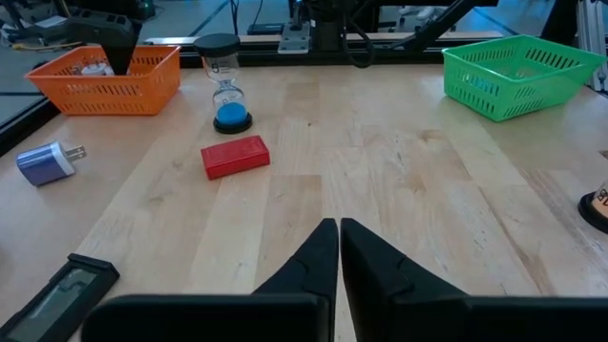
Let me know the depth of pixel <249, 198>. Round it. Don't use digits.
Twenty-seven centimetres
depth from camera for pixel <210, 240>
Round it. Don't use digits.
Twenty-four centimetres
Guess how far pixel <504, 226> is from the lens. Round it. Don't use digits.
Twenty-four centimetres
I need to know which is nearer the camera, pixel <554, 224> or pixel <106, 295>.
Pixel <106, 295>
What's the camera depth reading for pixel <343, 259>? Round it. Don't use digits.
Ten centimetres
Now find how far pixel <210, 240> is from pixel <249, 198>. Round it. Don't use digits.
Five centimetres
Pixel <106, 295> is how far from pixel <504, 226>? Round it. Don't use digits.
Twenty-nine centimetres
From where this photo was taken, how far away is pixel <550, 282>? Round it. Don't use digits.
Twenty centimetres
